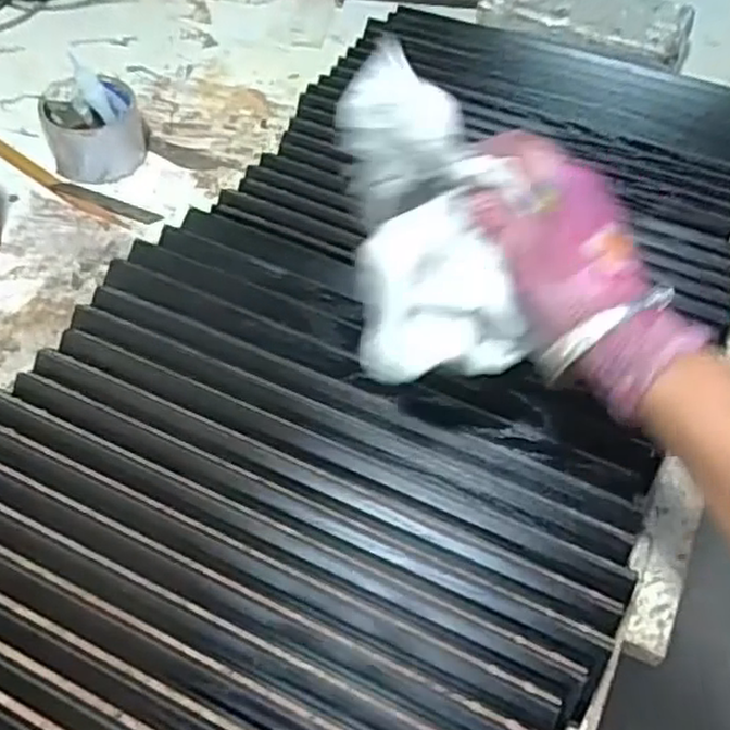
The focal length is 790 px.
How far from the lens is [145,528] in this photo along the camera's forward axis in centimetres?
45.0

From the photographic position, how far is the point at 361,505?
46.6 cm

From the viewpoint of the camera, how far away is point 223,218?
0.626 meters

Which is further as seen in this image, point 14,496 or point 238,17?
point 238,17

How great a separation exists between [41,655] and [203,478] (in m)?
0.126

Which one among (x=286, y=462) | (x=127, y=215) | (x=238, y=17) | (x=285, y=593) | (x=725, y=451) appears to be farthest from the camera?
(x=238, y=17)

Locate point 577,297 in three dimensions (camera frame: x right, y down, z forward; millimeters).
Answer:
(93, -30, 348)

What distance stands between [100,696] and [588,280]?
0.309 metres

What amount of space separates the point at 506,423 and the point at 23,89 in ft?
2.021

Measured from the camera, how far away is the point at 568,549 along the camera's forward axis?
1.483ft

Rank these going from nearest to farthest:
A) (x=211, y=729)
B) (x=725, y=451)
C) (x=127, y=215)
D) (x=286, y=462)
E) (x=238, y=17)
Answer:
(x=725, y=451) < (x=211, y=729) < (x=286, y=462) < (x=127, y=215) < (x=238, y=17)

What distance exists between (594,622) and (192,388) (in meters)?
0.280

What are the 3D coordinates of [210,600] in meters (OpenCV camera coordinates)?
(-0.083, 0.127, 0.425)

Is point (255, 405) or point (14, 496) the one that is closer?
point (14, 496)

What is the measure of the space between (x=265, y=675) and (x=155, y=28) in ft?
2.439

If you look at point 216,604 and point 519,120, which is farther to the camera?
point 519,120

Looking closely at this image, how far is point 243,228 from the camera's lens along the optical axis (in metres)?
0.620

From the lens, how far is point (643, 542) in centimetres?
50.6

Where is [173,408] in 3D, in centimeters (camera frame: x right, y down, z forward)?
(-12.1, 2.8, 50.0)

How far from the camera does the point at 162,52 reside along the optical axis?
2.811 ft

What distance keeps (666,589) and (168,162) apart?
1.833 ft

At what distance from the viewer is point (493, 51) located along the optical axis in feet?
2.635

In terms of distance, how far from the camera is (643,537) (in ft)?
1.664
